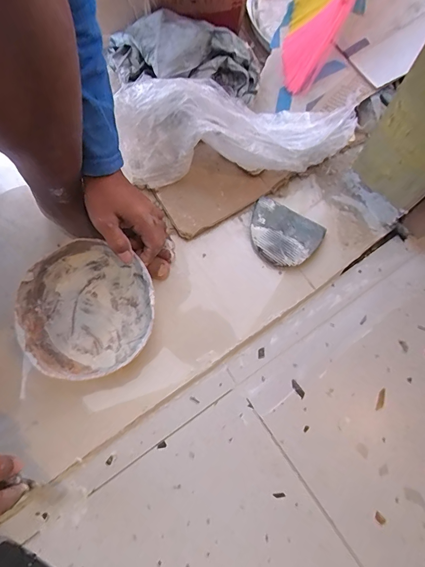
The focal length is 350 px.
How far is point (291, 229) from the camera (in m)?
0.487
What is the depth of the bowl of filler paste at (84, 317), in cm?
45.9
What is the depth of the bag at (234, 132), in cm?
48.0
